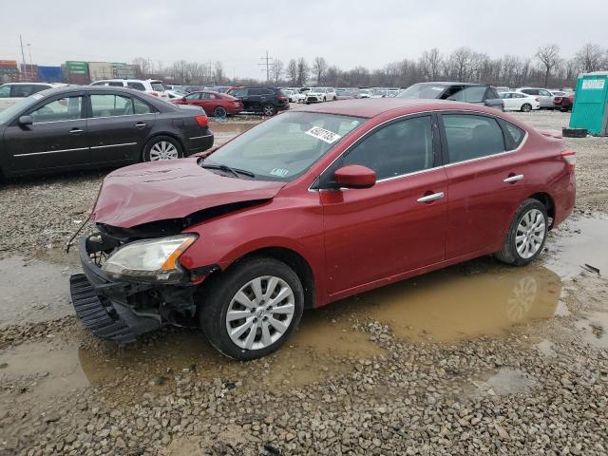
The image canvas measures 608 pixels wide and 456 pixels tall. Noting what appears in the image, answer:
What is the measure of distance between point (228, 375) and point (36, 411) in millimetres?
1076

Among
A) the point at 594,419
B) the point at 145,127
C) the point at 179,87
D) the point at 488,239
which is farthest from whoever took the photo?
the point at 179,87

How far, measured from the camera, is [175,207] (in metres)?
3.06

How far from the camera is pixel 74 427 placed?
2.66 metres

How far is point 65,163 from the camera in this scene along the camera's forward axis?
797 cm

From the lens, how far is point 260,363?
326 centimetres

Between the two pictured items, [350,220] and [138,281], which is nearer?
[138,281]

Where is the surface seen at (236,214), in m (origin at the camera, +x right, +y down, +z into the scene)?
(-0.43, -0.09, 3.13)

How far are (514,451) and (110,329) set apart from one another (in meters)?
2.36

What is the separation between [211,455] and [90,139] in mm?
6839

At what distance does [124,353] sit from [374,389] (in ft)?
5.44

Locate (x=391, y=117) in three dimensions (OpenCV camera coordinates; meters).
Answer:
(0.68, -0.86, 3.88)

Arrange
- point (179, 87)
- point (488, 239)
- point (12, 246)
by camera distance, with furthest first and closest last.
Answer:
point (179, 87)
point (12, 246)
point (488, 239)

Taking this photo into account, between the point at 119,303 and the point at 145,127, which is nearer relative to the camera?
the point at 119,303

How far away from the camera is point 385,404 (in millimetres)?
2885

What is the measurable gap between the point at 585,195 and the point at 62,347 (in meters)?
7.78

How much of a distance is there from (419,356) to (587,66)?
88.7 meters

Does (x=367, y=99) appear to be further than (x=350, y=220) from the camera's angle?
Yes

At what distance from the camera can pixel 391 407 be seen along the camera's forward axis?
2861mm

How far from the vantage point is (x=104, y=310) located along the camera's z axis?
10.8 ft

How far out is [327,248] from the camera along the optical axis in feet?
11.2

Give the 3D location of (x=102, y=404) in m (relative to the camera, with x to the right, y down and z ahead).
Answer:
(-1.15, 1.00, 2.84)

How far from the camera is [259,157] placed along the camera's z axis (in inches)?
159
